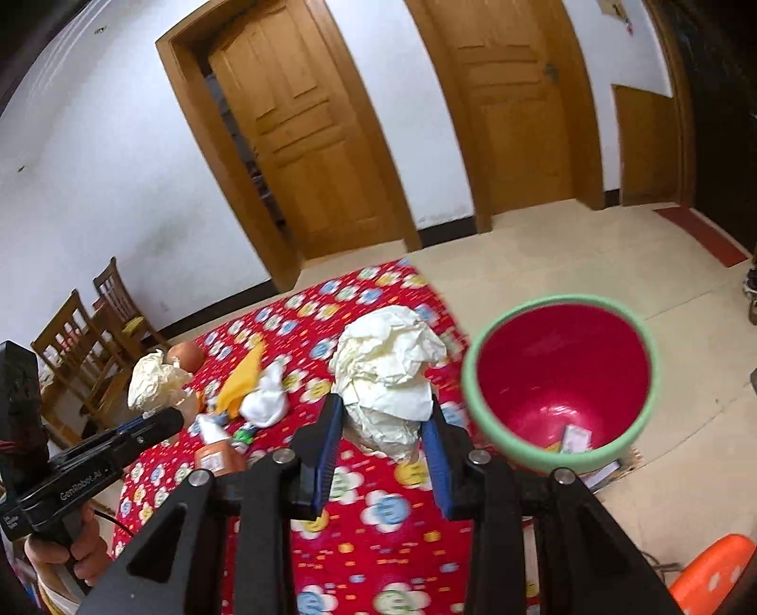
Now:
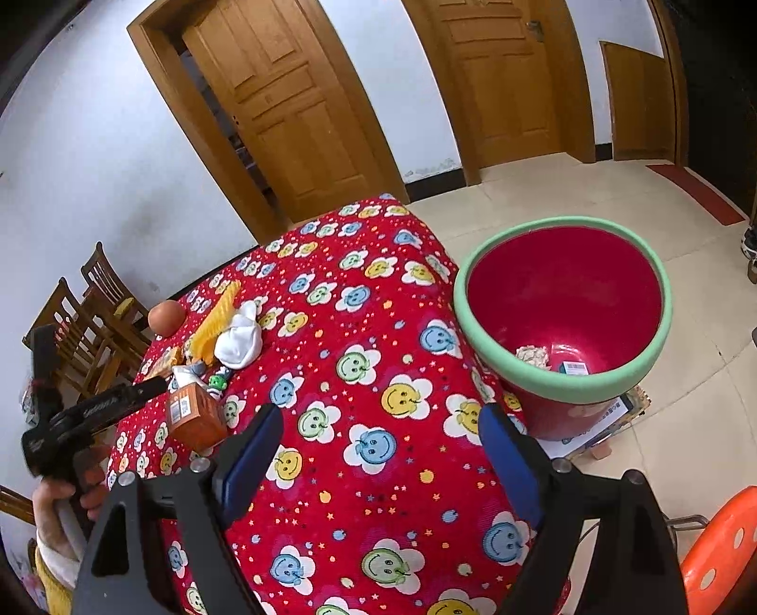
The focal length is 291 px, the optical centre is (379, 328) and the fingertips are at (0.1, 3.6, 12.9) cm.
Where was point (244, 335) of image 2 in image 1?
[272, 399]
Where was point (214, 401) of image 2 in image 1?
[240, 455]
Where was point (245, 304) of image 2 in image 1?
[271, 367]
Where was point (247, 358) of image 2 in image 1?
[273, 419]
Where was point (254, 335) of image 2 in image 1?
[281, 400]
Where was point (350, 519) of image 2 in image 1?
[367, 566]
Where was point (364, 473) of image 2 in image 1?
[379, 531]
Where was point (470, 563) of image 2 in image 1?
[463, 603]
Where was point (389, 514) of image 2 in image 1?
[400, 564]
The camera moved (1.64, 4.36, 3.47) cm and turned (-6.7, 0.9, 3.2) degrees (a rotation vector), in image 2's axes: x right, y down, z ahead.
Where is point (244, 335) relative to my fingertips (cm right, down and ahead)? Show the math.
In image 1: (272, 399)
Lens distortion: too large to triangulate
Depth ≈ 27.8 cm
Right of the camera ≈ -13.9 cm
Down from the camera ≈ 0.7 cm
From the fingertips = (right, down, depth) - fingertips = (-13.9, 0.7, 27.8) - (0.1, 3.6, 12.9) = (-14.0, -2.9, 14.9) cm
Between the fingers? no
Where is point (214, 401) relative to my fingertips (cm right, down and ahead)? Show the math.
In image 1: (240, 455)
Lens distortion: too large to triangulate
Depth ≈ 24.9 cm
Right of the camera ≈ -16.4 cm
Down from the camera ≈ 7.2 cm
From the fingertips = (right, down, depth) - fingertips = (-16.4, 7.2, 24.9) - (0.1, 3.6, 12.9) = (-16.5, 3.6, 12.0) cm
Between the fingers? no
